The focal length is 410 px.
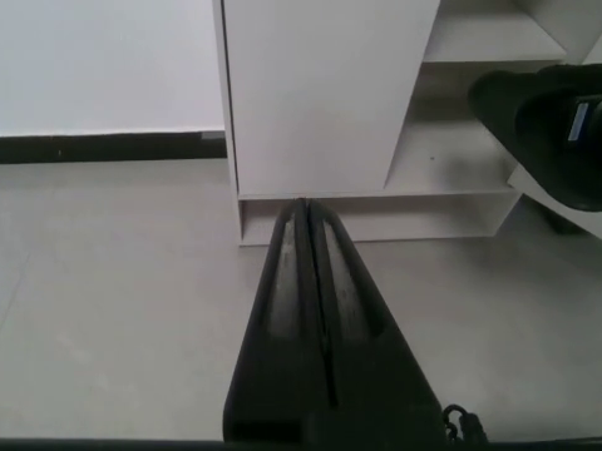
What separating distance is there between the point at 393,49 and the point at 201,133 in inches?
16.17

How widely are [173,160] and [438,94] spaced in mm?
493

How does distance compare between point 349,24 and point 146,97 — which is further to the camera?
point 146,97

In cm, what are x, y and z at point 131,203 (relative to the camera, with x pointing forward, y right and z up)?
(70.2, -30.1, 3.8)

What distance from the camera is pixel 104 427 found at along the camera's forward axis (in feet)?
1.585

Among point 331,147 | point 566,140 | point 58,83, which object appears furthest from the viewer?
point 58,83

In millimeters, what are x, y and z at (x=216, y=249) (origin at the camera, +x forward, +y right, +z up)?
(664, -141, -40)

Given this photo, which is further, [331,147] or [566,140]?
[331,147]

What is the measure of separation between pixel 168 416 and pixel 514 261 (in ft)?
1.941

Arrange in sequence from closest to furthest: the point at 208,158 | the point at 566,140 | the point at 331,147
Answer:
the point at 566,140 → the point at 331,147 → the point at 208,158

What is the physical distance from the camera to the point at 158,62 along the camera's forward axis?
633mm

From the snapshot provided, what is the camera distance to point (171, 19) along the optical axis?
0.590 m

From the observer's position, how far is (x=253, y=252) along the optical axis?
667 mm

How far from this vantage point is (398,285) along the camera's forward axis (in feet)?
2.155

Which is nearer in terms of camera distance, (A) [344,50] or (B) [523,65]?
(A) [344,50]

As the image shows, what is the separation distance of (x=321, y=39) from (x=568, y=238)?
1.952ft

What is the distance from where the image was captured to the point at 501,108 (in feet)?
1.158

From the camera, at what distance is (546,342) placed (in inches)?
24.36

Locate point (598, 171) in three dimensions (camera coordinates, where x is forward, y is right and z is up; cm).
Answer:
(32.1, 22.3, 4.1)

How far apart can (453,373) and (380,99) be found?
38.2 cm

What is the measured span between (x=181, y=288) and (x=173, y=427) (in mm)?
200

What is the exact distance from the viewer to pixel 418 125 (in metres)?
0.691

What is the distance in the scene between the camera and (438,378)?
0.568 m
